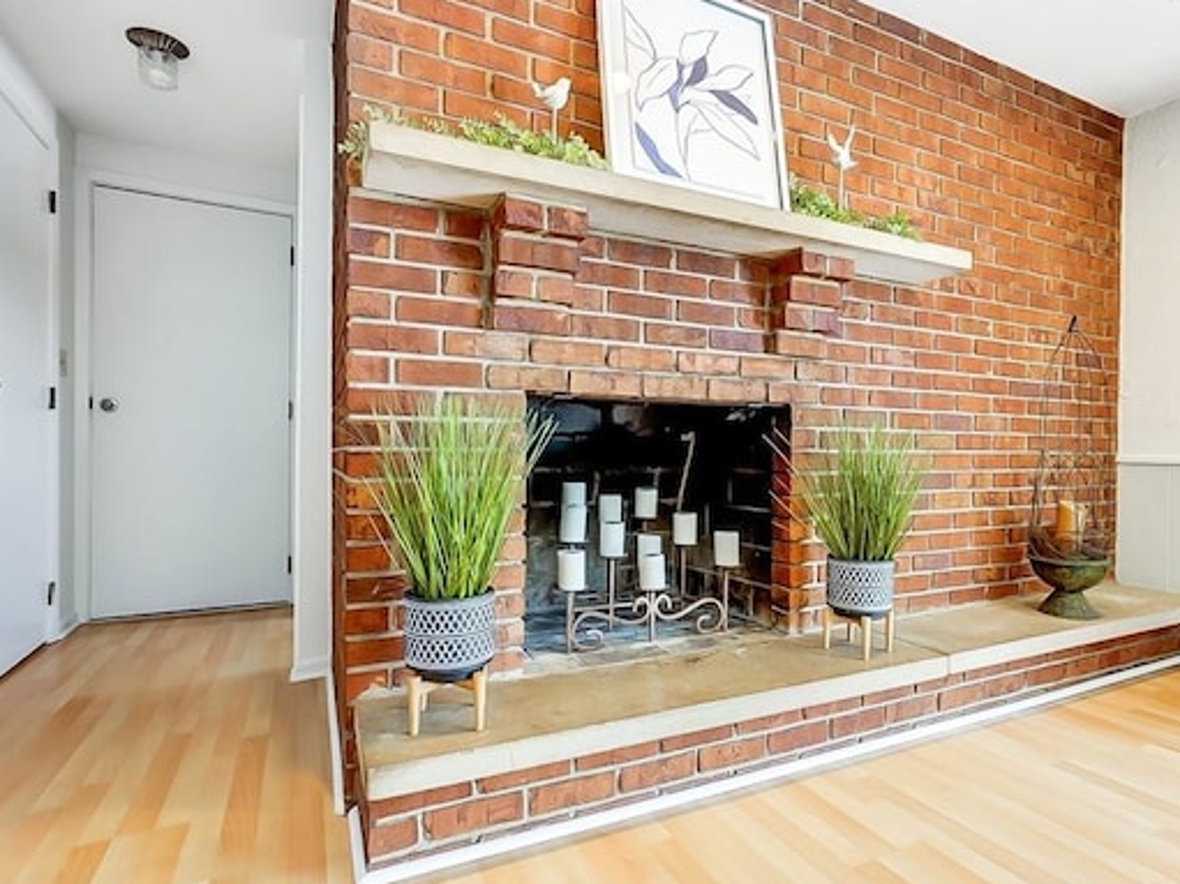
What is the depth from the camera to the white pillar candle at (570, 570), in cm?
172.5
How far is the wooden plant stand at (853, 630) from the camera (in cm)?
180.3
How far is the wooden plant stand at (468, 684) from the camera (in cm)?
128.6
